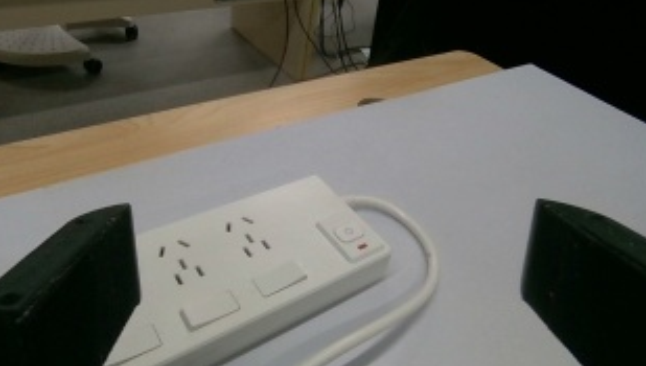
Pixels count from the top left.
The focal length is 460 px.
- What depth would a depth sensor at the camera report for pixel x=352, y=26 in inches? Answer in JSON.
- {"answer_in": 85}
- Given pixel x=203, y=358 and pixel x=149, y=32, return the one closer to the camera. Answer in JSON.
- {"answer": "pixel x=203, y=358"}
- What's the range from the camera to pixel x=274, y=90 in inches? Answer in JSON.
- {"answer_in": 20}
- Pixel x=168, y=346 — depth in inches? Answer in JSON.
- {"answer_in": 8}
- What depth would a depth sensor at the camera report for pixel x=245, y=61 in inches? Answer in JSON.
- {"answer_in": 77}
